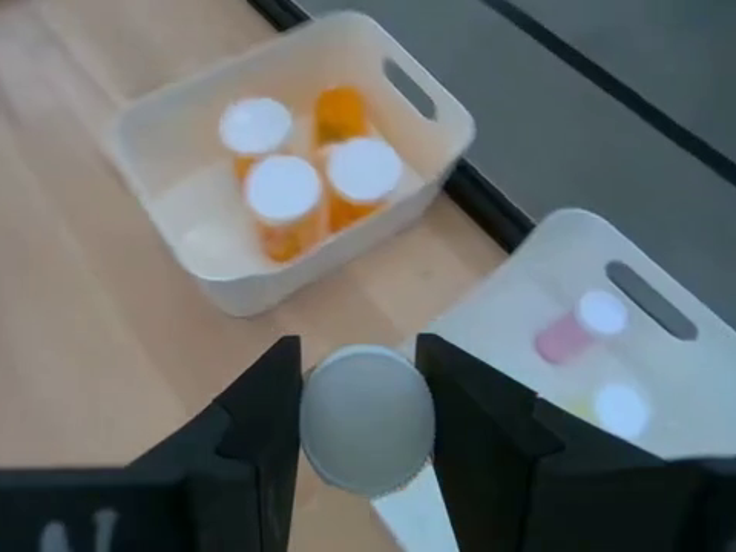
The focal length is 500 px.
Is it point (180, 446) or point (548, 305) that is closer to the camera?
point (180, 446)

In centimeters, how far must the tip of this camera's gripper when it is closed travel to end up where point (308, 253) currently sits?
18.9

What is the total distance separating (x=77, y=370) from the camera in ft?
1.01

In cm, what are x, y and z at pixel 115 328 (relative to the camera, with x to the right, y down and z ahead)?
(-17.1, 3.6, 32.2)

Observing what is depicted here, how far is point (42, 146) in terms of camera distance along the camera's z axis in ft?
1.24

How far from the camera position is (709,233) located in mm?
1036

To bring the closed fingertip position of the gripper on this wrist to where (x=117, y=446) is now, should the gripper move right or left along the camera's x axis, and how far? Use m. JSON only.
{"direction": "left", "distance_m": 0.154}

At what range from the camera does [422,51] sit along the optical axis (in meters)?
1.17

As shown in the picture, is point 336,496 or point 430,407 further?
point 336,496

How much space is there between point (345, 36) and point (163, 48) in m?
0.19

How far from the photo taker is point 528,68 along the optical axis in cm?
119.5

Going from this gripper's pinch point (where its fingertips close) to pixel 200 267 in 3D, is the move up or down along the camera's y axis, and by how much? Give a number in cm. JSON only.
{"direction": "up", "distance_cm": 2.5}

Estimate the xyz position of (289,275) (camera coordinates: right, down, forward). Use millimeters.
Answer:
(-48, 0, 299)

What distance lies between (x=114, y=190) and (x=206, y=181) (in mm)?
74

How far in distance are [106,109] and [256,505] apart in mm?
431

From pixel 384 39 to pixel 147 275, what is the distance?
0.23 metres

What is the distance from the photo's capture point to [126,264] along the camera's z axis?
34.2cm

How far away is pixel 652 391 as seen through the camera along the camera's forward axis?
316mm

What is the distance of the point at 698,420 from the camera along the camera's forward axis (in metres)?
0.27

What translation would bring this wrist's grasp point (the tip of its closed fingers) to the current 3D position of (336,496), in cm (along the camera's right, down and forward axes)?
(-1.9, 11.1, 18.1)

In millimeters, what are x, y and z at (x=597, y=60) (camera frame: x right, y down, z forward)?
(541, -512, 1227)

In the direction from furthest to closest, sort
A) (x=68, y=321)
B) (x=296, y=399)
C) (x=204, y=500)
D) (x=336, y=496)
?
(x=68, y=321)
(x=336, y=496)
(x=296, y=399)
(x=204, y=500)

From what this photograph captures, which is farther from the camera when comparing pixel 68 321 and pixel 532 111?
pixel 532 111

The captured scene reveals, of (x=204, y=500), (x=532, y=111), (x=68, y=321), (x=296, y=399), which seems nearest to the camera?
(x=204, y=500)

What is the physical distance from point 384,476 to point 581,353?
10.88 inches

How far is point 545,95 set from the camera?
3.812 feet

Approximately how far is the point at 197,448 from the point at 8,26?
1.803ft
